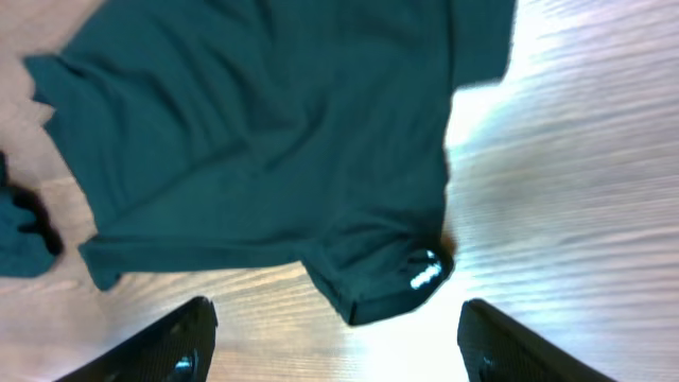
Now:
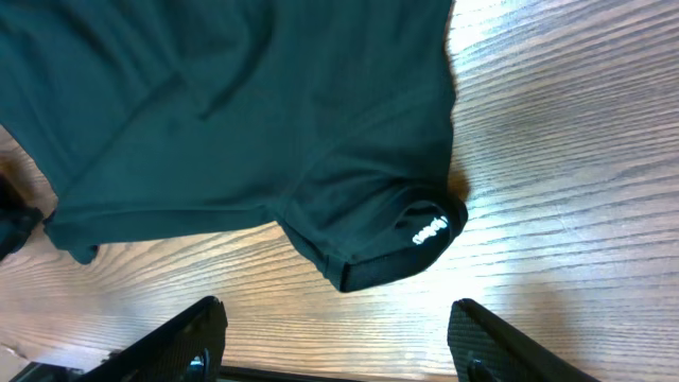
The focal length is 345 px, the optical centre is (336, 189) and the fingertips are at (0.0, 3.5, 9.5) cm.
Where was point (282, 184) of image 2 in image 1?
[312, 231]
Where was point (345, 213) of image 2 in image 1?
[360, 258]
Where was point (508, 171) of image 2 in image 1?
[484, 233]
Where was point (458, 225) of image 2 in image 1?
[449, 272]
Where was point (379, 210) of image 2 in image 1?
[387, 257]
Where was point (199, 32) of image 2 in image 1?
[267, 114]
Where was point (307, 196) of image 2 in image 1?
[331, 242]
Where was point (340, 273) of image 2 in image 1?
[349, 308]
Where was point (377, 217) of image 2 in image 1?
[385, 263]
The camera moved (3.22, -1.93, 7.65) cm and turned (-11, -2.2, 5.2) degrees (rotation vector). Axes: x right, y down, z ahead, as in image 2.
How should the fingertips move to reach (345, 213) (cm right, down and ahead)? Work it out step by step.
In image 1: (360, 258)
Lens distortion: small
Corrected for the turn = (360, 258) rotated by (11, 2.2, -5.2) degrees = (376, 188)
Shift in x = 376 - 345 = 31 px
Pixels from centre = 376 - 336 = 40 px
Depth = (focal length * move right - pixels from centre * move ahead) / shift = (345 * 3.22 - 40 * 7.65) / 31 = (1110.9 - 306) / 31 = 804.9 / 31 = 26.0 cm
Right of the camera = (x - centre x) * depth / focal length = (345 - 336) * 26.0 / 345 = 0.7 cm
Down from the camera = (y - centre y) * depth / focal length = (213 - 189) * 26.0 / 345 = 1.8 cm
Offset = (right, down, depth) - fingertips = (0.7, 1.8, 26.0) - (0.0, 3.5, 9.5) = (0.7, -1.7, 16.5) cm
Between the fingers? no
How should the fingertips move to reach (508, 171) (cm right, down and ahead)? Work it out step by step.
In image 1: (484, 233)
Lens distortion: small, but the point shifts too little to triangulate reliably
Depth by eye ~ 22.1 cm
Right of the camera = (x - centre x) * depth / focal length = (508 - 336) * 22.1 / 345 = 11.0 cm
Down from the camera = (y - centre y) * depth / focal length = (171 - 189) * 22.1 / 345 = -1.2 cm
Offset = (right, down, depth) - fingertips = (11.0, -1.2, 22.1) - (0.0, 3.5, 9.5) = (11.0, -4.7, 12.6) cm
Between the fingers? no
